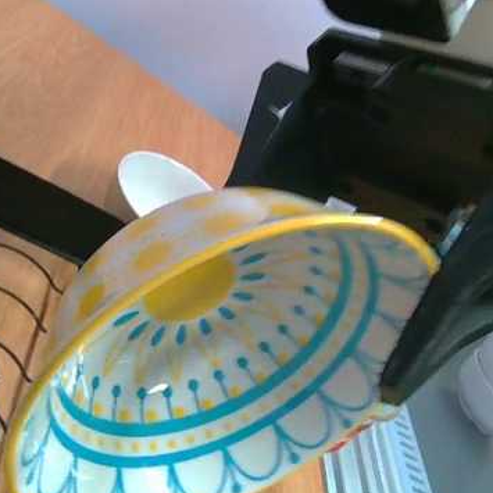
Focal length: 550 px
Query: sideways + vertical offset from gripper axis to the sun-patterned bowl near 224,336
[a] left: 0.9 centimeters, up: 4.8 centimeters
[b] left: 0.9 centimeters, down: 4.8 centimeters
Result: [b] left: 0.9 centimeters, down: 4.8 centimeters
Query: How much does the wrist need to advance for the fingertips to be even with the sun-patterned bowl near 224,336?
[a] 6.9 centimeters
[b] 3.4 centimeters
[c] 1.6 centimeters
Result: [a] 6.9 centimeters
